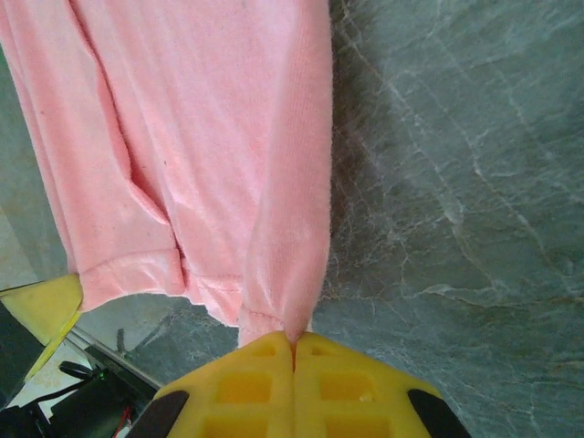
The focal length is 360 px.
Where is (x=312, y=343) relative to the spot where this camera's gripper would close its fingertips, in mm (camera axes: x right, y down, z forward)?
(4, -5, -10)

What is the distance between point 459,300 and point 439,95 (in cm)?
4.9

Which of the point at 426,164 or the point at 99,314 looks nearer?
the point at 426,164

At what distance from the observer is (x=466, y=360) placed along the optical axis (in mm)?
92

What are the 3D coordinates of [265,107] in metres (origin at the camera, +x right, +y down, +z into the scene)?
(-0.009, -0.031, 0.103)

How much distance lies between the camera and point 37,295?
200 millimetres

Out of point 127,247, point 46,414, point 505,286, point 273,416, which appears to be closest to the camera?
point 273,416

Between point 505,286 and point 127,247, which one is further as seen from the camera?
point 127,247

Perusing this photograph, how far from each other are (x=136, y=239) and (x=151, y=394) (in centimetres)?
20.6

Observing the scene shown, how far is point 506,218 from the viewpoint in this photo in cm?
7.3

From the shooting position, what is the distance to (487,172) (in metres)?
0.072

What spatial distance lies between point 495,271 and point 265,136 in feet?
0.230

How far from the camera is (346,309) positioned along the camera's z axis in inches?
4.50

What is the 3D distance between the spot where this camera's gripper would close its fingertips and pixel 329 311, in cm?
2.9

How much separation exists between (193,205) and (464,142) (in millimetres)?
100

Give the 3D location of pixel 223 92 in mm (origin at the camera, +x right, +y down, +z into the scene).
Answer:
(-23, -39, 114)

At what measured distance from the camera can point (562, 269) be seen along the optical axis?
70 millimetres

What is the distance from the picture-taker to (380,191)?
0.090 metres

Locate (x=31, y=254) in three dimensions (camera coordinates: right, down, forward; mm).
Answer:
(-374, 54, 500)

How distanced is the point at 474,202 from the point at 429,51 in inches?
1.27

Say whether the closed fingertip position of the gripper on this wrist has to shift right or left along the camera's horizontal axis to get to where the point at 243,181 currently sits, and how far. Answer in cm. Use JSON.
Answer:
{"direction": "left", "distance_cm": 1.8}

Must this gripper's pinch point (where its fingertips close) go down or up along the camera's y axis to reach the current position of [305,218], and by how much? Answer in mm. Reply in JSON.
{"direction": "up", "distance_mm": 35}

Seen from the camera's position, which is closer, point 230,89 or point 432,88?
point 432,88

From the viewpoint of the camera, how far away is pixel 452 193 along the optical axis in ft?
0.256

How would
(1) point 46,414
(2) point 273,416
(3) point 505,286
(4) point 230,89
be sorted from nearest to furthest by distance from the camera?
(2) point 273,416
(3) point 505,286
(4) point 230,89
(1) point 46,414

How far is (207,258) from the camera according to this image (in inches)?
5.61
